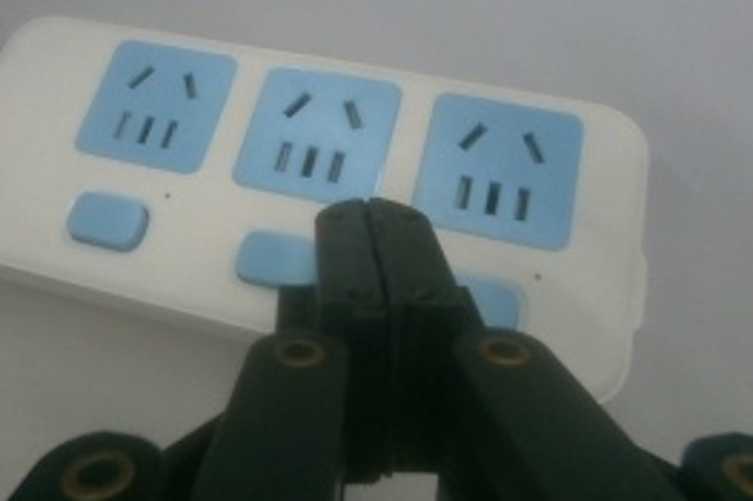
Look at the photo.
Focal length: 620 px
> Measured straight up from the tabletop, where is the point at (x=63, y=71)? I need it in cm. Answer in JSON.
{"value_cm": 2.8}
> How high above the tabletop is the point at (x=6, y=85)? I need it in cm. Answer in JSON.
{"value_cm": 2.8}
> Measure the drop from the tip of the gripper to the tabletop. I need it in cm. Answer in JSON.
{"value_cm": 5.0}
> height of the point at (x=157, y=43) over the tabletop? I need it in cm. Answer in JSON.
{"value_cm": 2.9}
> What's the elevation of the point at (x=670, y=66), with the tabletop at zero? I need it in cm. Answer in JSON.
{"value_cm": 0.0}
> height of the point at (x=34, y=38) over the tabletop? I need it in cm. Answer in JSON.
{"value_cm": 2.8}
